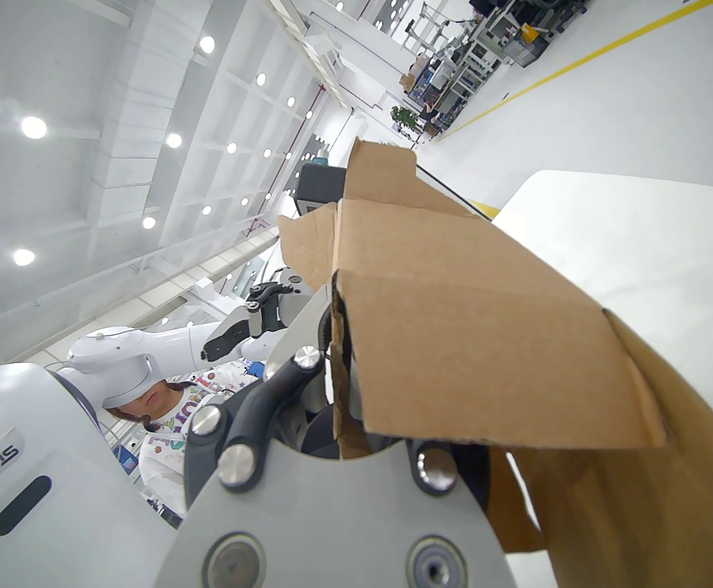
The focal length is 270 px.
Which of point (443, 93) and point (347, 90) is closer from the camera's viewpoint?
point (443, 93)

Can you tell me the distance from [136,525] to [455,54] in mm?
4930

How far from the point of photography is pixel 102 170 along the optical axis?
338.1 cm

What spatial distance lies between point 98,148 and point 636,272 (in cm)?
496.5

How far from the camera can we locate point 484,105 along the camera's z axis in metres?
3.129

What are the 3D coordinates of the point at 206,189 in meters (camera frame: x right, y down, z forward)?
(-2.754, -1.596, 4.941)

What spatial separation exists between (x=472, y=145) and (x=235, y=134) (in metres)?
4.091

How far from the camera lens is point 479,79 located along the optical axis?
141.97 inches

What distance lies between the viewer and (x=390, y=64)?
13.379 feet

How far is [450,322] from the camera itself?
7.2cm

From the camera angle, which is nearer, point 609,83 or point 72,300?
point 609,83

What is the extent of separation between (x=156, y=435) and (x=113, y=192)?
4381 millimetres

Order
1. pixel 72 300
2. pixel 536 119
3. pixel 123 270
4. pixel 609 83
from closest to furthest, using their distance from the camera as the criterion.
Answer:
pixel 609 83 < pixel 536 119 < pixel 72 300 < pixel 123 270

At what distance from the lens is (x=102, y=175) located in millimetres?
3401

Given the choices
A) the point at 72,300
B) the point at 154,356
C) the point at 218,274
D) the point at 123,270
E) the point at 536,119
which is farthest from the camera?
the point at 218,274

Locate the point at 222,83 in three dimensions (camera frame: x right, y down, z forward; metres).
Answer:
(-1.971, -2.892, 3.901)

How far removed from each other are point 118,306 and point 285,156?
15.012ft

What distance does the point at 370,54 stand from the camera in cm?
408.8

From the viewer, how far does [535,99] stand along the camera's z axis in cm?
200.0

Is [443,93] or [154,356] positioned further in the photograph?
[443,93]

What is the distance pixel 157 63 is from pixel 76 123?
1.214 metres

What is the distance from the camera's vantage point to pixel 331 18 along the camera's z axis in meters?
3.977

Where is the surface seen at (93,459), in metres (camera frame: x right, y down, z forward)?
(-0.348, 0.252, 0.315)
